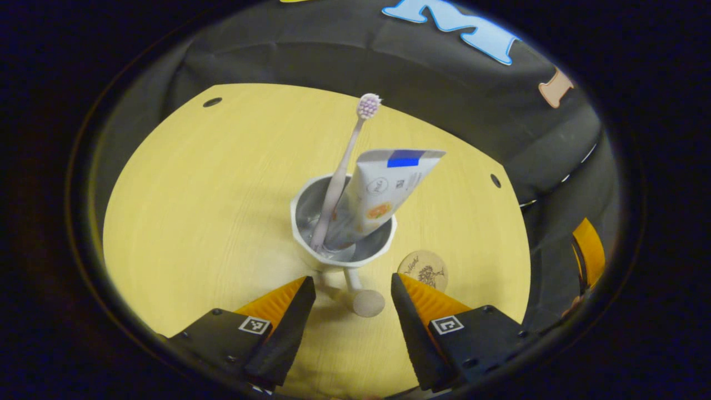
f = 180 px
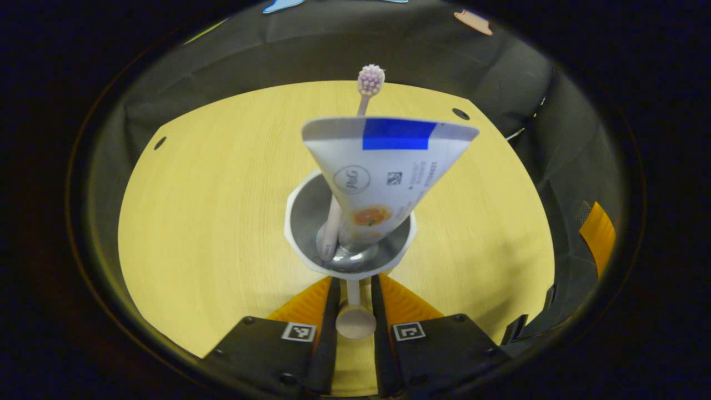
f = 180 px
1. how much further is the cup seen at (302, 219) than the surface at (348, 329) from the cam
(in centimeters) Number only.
4.4
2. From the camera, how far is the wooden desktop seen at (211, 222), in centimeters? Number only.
20.4
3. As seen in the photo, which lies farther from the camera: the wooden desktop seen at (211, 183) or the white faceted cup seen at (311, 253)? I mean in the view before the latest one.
wooden desktop
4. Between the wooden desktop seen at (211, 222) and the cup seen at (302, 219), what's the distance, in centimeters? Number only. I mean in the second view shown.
19.7
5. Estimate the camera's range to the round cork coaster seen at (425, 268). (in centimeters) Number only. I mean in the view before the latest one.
25.7
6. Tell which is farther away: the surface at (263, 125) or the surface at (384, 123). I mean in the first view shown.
surface at (384, 123)
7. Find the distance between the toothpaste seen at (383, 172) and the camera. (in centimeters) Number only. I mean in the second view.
5.1
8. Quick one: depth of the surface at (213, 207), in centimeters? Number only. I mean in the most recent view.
21.4
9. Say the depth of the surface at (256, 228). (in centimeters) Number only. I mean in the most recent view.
21.0
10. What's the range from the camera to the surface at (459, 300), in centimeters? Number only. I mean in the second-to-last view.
24.1
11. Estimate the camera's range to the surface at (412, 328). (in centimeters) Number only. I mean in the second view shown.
6.2
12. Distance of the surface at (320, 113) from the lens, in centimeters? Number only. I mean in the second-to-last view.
36.3
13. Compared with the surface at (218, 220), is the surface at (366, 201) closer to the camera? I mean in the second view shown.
Yes.
